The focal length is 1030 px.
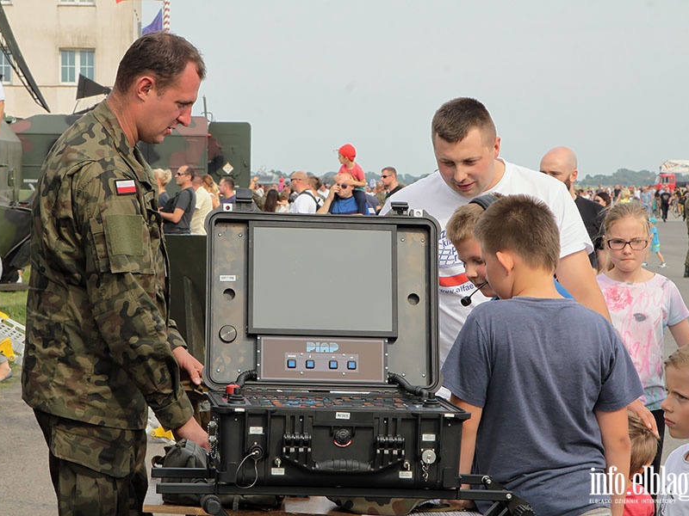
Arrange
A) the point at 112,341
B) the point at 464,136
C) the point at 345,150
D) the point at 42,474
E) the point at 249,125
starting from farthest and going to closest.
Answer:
the point at 249,125, the point at 345,150, the point at 42,474, the point at 464,136, the point at 112,341

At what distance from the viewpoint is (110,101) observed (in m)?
3.44

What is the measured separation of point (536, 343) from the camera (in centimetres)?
290

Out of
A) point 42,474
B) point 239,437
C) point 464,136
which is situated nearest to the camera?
point 239,437

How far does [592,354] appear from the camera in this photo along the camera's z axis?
2.92 m

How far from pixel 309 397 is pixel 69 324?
91 cm

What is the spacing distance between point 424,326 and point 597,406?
0.55m

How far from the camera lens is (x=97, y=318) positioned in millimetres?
3164

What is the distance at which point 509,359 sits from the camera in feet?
9.49

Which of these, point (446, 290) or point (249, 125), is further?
point (249, 125)

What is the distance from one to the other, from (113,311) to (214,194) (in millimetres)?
14613

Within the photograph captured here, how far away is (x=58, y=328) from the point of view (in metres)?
3.26

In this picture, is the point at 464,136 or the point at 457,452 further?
the point at 464,136

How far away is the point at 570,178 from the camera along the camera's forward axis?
25.3 feet

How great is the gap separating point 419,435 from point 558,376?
0.53 m

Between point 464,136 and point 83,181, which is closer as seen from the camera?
point 83,181

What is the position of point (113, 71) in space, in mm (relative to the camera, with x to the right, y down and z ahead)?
(-10183, -8210, 45473)

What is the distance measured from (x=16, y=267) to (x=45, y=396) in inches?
463

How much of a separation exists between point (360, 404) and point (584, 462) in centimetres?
70

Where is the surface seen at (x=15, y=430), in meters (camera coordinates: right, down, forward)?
(-2.54, 1.33, 7.95)

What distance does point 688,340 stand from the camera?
16.2 ft

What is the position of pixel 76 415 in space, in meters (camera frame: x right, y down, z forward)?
(-0.85, 0.50, 3.25)

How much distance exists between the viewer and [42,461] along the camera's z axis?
280 inches
